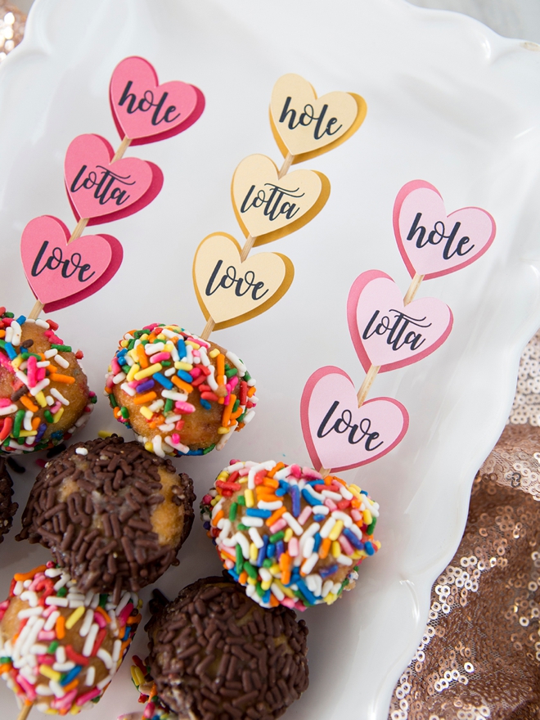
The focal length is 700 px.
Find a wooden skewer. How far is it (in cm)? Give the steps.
Position in the image: (83, 227)
Opposite edges: (33, 317), (128, 141)
Apparent size = sqrt((128 - 33)**2 + (317 - 141)**2) = 200 px
True size ~ 5.0 cm
Depth = focal length * true size / apparent size = 700 * 5.0 / 200 = 17.5 cm
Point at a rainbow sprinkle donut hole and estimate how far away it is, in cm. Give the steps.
Position in the image: (289, 532)
Opposite edges: (202, 501), (367, 556)
Apparent size = sqrt((367 - 202)**2 + (556 - 501)**2) = 174 px
True size ~ 3.6 cm
Depth = focal length * true size / apparent size = 700 * 3.6 / 174 = 14.5 cm
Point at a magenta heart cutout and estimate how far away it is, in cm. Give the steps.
Position in the image: (347, 422)
Opposite edges: (301, 400), (394, 446)
Apparent size = sqrt((394 - 301)**2 + (446 - 400)**2) = 104 px
True size ~ 2.5 cm
Depth = focal length * true size / apparent size = 700 * 2.5 / 104 = 16.8 cm
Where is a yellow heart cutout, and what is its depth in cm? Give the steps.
Position in the image: (237, 281)
Opposite edges: (193, 275), (290, 286)
Apparent size = sqrt((290 - 193)**2 + (286 - 275)**2) = 98 px
True size ~ 2.5 cm
Depth = focal length * true size / apparent size = 700 * 2.5 / 98 = 17.9 cm
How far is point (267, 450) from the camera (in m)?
0.176
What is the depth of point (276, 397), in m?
0.179
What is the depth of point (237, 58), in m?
0.193
